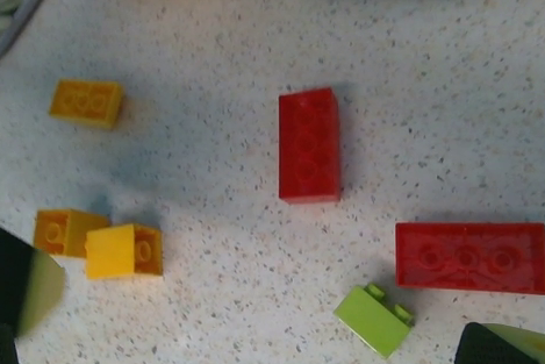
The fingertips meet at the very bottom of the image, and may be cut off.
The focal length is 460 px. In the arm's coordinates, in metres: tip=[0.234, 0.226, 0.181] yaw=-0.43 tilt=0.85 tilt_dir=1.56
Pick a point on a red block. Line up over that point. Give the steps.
Red block: pixel (466, 256)
Going straight down, the gripper lands at: (361, 330)
Gap right in the image ≈ 0.050 m
Gap up in the image ≈ 0.033 m
Image right, in the arm's axes = (cos(yaw), sin(yaw)) = (cos(-0.43), sin(-0.43)) = (0.909, -0.417)
Image up, in the arm's axes = (-sin(yaw), cos(yaw)) = (0.417, 0.909)
Move = gap right × image right + gap up × image up = 0.050 × (0.909, -0.417) + 0.033 × (0.417, 0.909) = (0.059, 0.009) m
New position = tip + move = (0.234, 0.226) + (0.059, 0.009) = (0.293, 0.235) m
Length of the move = √(0.059² + 0.009²) = 0.060 m
Lined up before moving (within 0.02 m)? 0.060 ≥ 0.02, so no
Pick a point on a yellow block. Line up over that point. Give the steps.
Yellow block: pixel (123, 250)
Going straight down, the gripper lands at: (361, 330)
Gap right in the image ≈ -0.142 m
Gap up in the image ≈ 0.047 m
Image right, in the arm's axes = (cos(yaw), sin(yaw)) = (cos(-0.43), sin(-0.43)) = (0.909, -0.417)
Image up, in the arm's axes = (-sin(yaw), cos(yaw)) = (0.417, 0.909)
Move = gap right × image right + gap up × image up = -0.142 × (0.909, -0.417) + 0.047 × (0.417, 0.909) = (-0.109, 0.102) m
New position = tip + move = (0.234, 0.226) + (-0.109, 0.102) = (0.125, 0.328) m
Length of the move = √((-0.109)² + 0.102²) = 0.149 m
Lined up before moving (within 0.02 m)? 0.149 ≥ 0.02, so no
